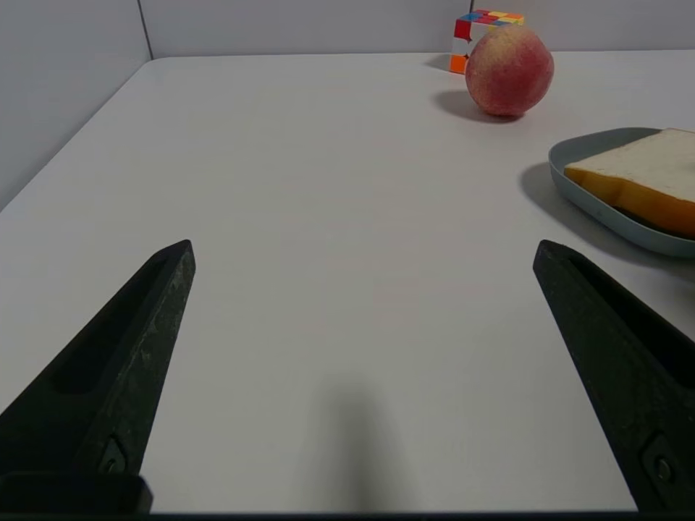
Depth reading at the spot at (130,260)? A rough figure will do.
roughly 30 centimeters
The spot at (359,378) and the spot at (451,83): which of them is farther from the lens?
the spot at (451,83)
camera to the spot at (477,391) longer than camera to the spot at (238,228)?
no
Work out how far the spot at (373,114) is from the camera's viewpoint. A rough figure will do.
roughly 47 centimeters
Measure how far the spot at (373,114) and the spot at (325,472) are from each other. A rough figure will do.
roughly 36 centimeters
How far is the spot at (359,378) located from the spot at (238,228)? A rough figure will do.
roughly 15 centimeters
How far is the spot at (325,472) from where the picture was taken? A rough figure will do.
roughly 21 centimeters
